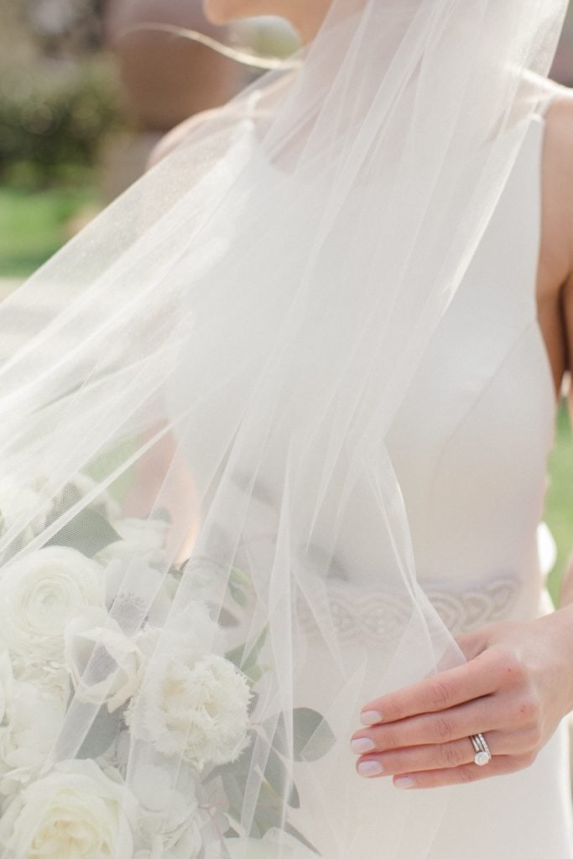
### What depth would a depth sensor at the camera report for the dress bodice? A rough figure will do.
1094 millimetres

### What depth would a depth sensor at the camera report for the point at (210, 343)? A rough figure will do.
1031 millimetres

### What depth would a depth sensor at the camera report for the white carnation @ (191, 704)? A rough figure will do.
864 millimetres

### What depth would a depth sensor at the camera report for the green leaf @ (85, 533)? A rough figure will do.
946 millimetres

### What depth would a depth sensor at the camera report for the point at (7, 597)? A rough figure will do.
904 millimetres

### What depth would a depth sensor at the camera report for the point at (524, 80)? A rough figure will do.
1057 millimetres

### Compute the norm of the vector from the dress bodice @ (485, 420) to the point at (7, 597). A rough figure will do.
364 millimetres

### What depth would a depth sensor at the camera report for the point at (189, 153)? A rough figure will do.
1214 millimetres

